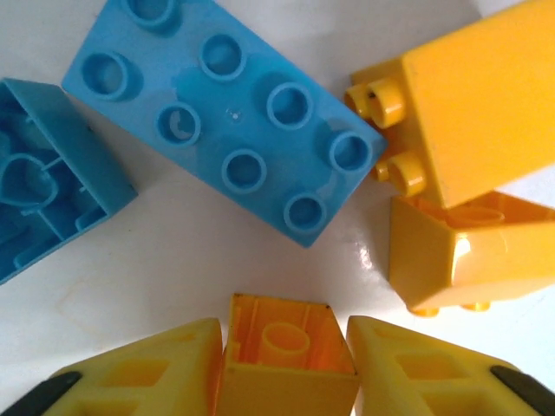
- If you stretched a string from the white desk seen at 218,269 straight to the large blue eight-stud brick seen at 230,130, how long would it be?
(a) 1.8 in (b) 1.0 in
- a
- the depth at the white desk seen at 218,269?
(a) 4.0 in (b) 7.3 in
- a
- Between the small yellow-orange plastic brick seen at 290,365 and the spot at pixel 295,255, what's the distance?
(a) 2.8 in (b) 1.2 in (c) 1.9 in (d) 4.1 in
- b
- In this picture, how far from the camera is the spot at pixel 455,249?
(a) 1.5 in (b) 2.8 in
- b
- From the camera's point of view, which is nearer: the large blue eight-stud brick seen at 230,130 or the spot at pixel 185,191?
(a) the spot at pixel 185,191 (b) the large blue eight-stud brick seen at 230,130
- b
